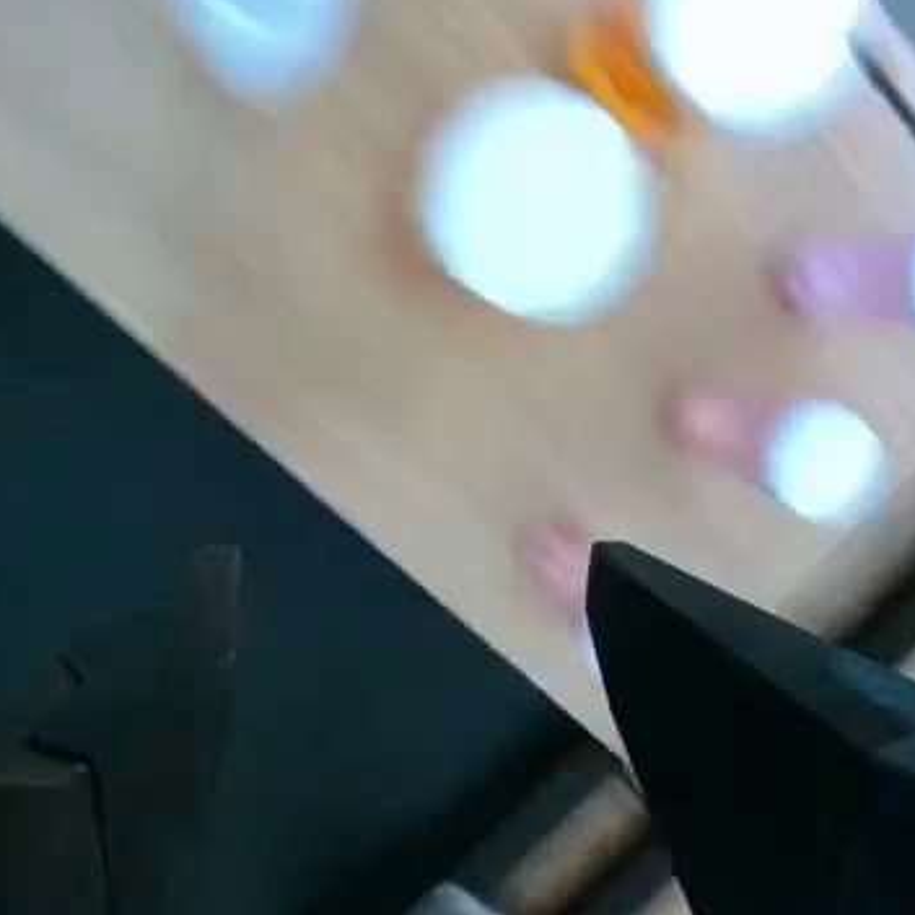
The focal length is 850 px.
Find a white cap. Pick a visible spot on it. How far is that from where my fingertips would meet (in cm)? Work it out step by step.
Where the fingertips would meet: at (439, 593), depth ~ 10.9 cm
White cap: at (535, 187), depth ~ 17.1 cm
Ahead = object depth - fingertip depth = 17.1 - 10.9 = 6.2 cm
Right of the fingertips ~ 2.5 cm
Down from the fingertips ~ -7.2 cm
Total distance = sqrt(ahead**2 + right**2 + down**2) = sqrt(6.2**2 + 2.5**2 + (-7.2)**2) = 9.8 cm
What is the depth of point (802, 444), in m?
0.194
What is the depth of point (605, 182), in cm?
17.2
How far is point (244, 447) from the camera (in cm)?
29.0
